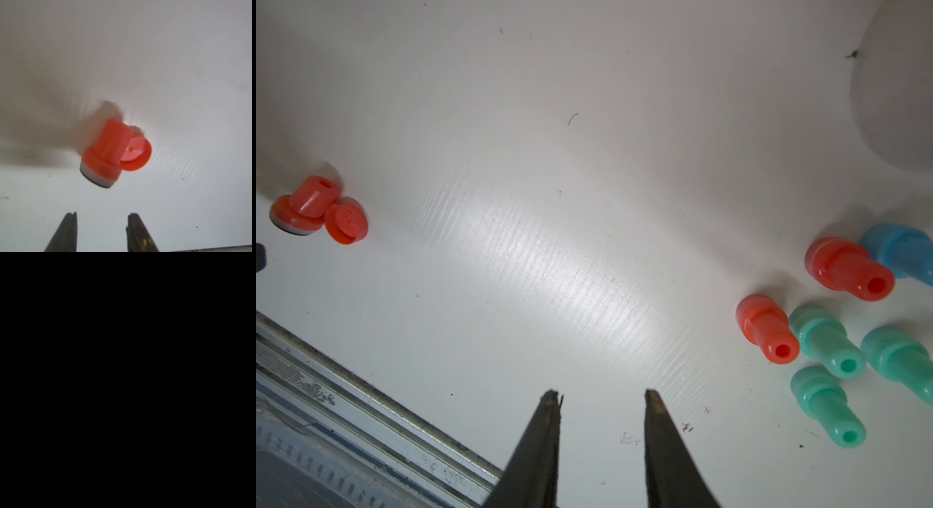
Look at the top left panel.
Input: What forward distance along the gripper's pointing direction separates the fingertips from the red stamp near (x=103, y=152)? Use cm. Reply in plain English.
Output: Along the tool axis, the red stamp near (x=103, y=152) sits beyond the tool tip by 2.3 centimetres.
